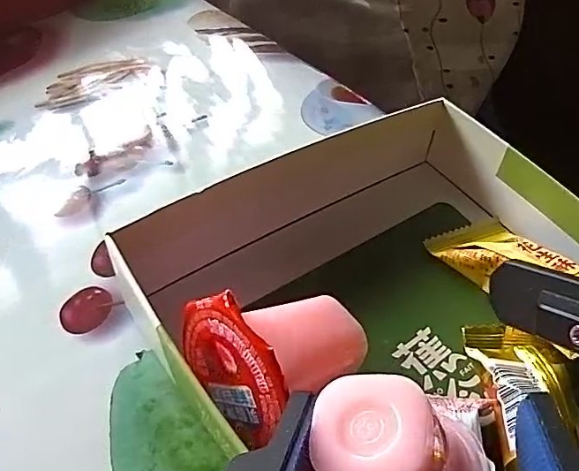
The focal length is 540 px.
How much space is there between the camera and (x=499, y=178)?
207 mm

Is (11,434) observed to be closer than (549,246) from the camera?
Yes

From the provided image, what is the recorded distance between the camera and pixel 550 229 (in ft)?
0.64

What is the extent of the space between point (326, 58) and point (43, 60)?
342 mm

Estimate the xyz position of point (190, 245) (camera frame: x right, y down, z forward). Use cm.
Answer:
(-3.3, 0.3, 18.0)

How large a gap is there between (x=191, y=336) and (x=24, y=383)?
2.75 inches

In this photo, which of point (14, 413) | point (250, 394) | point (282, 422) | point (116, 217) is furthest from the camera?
point (116, 217)

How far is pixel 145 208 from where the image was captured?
21.6 cm

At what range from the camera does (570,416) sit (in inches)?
5.27

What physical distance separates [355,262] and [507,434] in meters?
0.09

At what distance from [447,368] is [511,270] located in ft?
0.15

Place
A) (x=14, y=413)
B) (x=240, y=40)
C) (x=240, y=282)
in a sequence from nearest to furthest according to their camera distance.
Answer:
(x=14, y=413) < (x=240, y=282) < (x=240, y=40)

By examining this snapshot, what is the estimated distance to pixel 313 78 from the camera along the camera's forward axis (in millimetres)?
288

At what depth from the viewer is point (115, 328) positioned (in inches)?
6.98

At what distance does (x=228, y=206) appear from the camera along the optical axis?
0.18m

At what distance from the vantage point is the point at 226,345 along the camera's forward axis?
0.433 feet

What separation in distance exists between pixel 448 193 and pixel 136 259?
13.3cm

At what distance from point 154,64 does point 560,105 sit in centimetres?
76.0

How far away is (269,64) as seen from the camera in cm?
29.6

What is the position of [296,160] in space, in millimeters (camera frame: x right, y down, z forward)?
(2, -26, 189)

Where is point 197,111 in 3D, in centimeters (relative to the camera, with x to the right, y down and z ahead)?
(-4.7, -6.0, 26.2)

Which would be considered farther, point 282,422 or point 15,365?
point 15,365

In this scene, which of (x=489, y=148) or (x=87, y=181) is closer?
(x=489, y=148)
